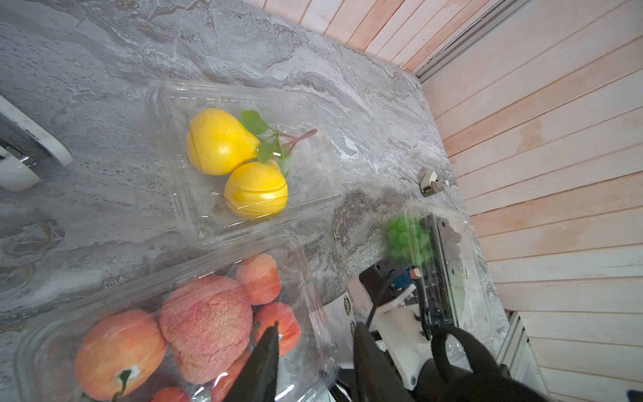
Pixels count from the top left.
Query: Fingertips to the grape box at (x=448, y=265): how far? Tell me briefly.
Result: 307mm away.
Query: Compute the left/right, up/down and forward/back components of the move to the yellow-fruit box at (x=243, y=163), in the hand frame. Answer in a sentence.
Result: Go 70mm to the left, 24mm up and 149mm forward.
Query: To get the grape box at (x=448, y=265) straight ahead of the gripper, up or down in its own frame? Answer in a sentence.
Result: To aim directly at the grape box at (x=448, y=265), the end effector must shift, in its own frame, down.
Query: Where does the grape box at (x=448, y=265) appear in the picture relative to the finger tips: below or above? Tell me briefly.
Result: The grape box at (x=448, y=265) appears above the finger tips in the picture.
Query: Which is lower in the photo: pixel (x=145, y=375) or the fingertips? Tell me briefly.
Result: In the photo, pixel (x=145, y=375) appears lower than the fingertips.
